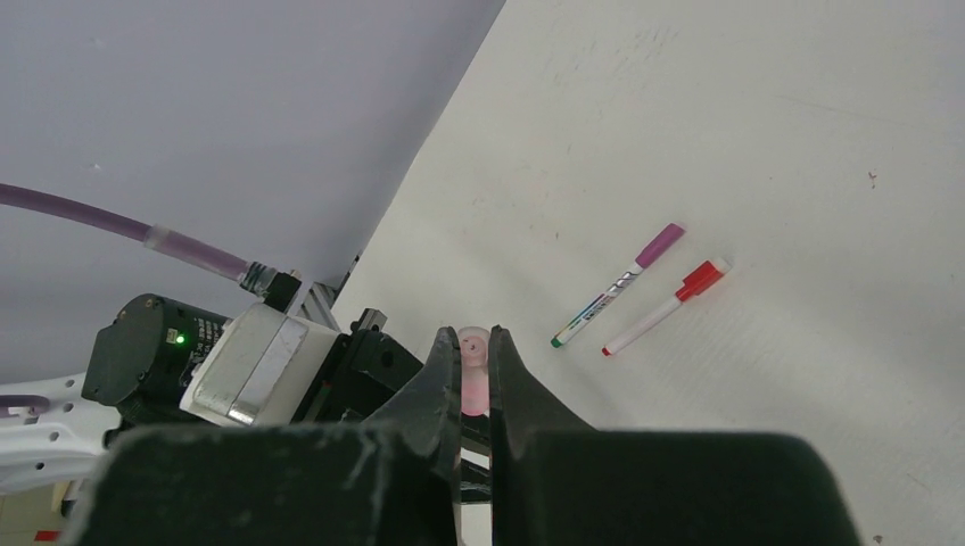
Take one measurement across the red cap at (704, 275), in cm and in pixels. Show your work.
Real size: about 4.2 cm
Endpoints: (677, 297), (724, 260)
Size in pixels = sqrt((724 - 677)^2 + (297 - 260)^2) = 60 px
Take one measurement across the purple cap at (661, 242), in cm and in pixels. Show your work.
Real size: about 4.1 cm
Endpoints: (640, 265), (678, 226)
Size in pixels = sqrt((678 - 640)^2 + (265 - 226)^2) = 54 px
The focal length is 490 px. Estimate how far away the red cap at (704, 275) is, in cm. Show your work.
Depth = focal length * real size / size in pixels = 490 * 4.2 / 60 = 34.3 cm
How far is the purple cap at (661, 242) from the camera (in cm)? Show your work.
Depth = focal length * real size / size in pixels = 490 * 4.1 / 54 = 37.2 cm
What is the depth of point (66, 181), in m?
0.550
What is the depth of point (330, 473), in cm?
3.2
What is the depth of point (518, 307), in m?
0.468
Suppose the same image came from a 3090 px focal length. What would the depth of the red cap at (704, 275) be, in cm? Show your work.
Depth = focal length * real size / size in pixels = 3090 * 4.2 / 60 = 216.3 cm
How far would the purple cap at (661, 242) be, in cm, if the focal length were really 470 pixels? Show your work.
Depth = focal length * real size / size in pixels = 470 * 4.1 / 54 = 35.7 cm
